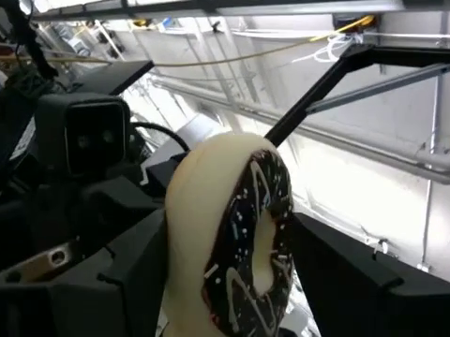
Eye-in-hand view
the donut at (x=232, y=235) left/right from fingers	left by 0.2 centimeters
